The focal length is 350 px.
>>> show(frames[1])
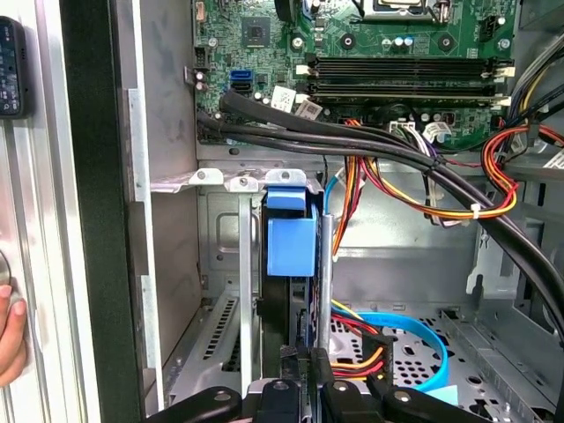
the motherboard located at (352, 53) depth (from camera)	0.27 m
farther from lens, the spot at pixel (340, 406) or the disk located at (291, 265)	the disk located at (291, 265)
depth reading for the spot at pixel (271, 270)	0.16 m
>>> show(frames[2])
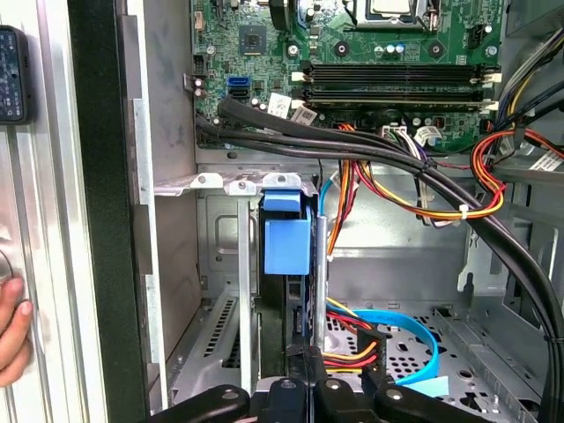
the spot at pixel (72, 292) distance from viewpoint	0.34 m
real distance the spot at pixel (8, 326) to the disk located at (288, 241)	0.33 m
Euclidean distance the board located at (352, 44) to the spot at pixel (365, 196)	0.13 m
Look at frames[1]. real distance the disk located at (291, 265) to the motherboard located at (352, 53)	0.19 m
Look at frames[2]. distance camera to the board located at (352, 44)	0.27 m
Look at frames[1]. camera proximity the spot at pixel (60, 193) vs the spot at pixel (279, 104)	the spot at pixel (279, 104)
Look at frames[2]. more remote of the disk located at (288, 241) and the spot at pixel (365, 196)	the spot at pixel (365, 196)
